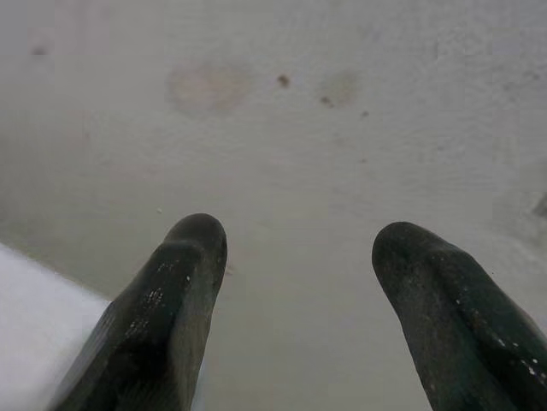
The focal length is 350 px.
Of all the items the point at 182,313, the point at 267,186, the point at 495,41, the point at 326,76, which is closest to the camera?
the point at 182,313

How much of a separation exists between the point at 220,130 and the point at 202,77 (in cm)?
3.7

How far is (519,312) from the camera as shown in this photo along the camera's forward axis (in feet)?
0.20

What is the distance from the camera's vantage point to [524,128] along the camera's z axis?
17.2 centimetres

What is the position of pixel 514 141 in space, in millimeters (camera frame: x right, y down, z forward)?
(120, -32, 177)

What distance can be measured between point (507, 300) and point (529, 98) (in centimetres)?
14.6

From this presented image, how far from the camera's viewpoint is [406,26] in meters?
0.17

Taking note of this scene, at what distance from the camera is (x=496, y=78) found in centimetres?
16.8

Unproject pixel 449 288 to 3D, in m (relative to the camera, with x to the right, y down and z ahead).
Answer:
(0.033, 0.016, 0.068)

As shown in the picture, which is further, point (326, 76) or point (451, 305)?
point (326, 76)

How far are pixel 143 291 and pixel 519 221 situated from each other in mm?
204

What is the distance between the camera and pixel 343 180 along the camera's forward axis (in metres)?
0.23

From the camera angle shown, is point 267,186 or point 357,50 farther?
point 267,186

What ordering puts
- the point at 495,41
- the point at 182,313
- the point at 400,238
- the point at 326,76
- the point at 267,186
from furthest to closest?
the point at 267,186
the point at 326,76
the point at 495,41
the point at 400,238
the point at 182,313

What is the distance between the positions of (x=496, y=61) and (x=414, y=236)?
0.13 m

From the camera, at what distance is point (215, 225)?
0.10 meters

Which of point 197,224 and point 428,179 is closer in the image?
point 197,224

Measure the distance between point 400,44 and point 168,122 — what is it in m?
0.17

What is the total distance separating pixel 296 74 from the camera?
0.21m

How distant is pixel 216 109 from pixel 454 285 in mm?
205

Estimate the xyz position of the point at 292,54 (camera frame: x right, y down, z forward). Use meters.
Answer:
(0.009, -0.087, 0.202)

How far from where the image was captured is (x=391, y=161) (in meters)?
0.21

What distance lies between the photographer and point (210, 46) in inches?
8.72
